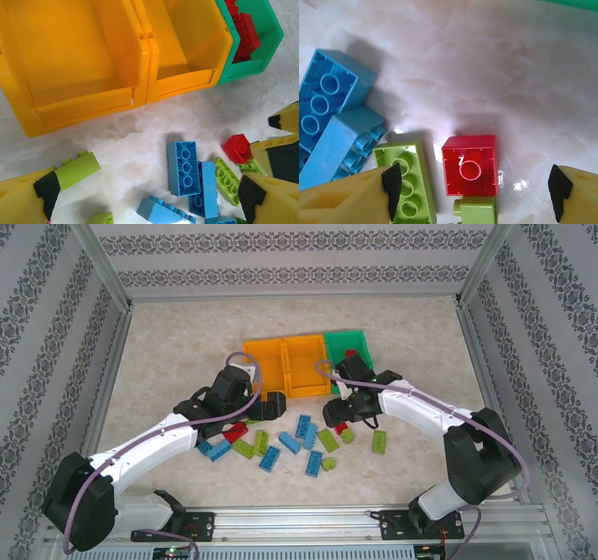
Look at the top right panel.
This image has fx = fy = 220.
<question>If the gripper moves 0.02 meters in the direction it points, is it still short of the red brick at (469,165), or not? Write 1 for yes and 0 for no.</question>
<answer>1</answer>
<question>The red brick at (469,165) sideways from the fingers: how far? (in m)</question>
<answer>0.003 left</answer>
